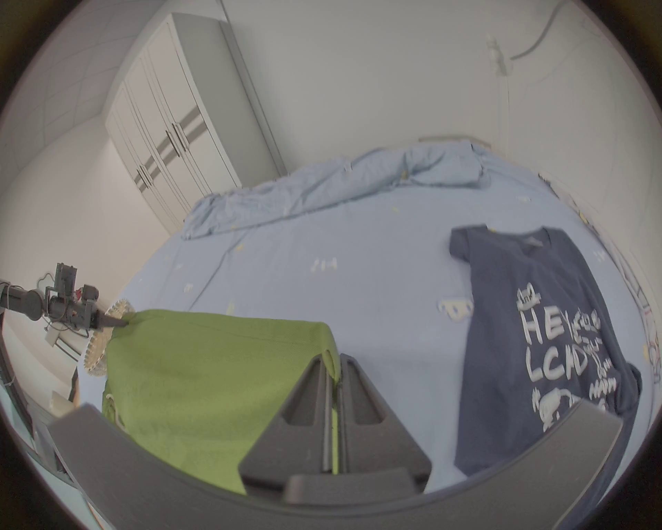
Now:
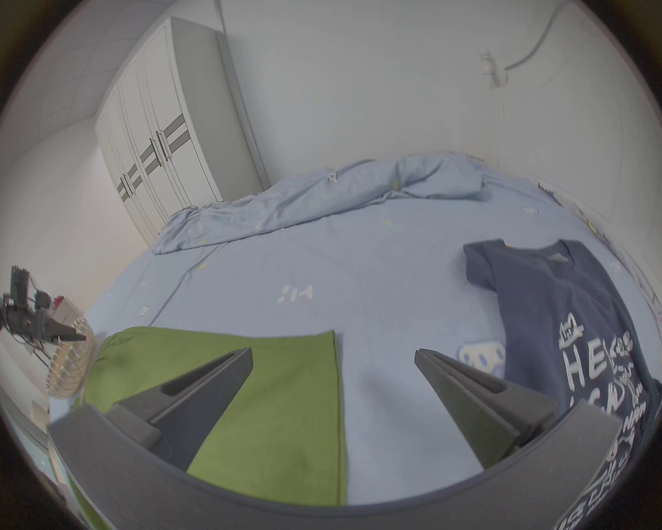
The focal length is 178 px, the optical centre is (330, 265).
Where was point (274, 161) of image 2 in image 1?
[289, 146]
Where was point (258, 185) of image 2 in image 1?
[275, 171]
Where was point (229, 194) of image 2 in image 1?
[248, 181]
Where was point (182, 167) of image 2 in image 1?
[201, 156]
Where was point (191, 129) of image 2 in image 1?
[208, 120]
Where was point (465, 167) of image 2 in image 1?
[467, 157]
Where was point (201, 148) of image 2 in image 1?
[219, 138]
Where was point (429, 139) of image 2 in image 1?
[440, 122]
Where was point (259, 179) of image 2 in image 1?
[275, 164]
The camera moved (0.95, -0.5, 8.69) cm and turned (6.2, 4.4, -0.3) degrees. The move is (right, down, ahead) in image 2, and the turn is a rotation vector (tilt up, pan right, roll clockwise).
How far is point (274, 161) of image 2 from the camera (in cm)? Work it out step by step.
Same point in image 1: (289, 146)
Lens distortion: too large to triangulate
Depth by eye ≈ 129.4 cm
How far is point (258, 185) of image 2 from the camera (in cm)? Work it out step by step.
Same point in image 1: (275, 171)
Lens distortion: too large to triangulate
Depth by eye ≈ 137.5 cm
